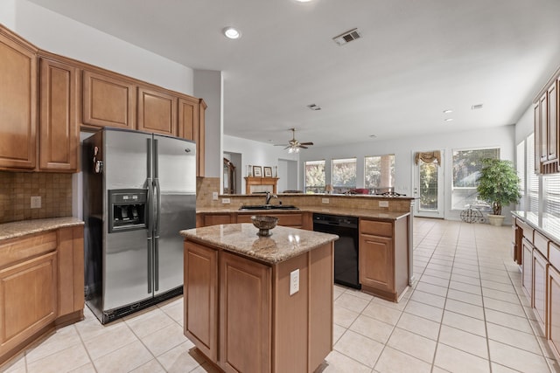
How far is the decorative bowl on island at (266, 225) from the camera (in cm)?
164.7
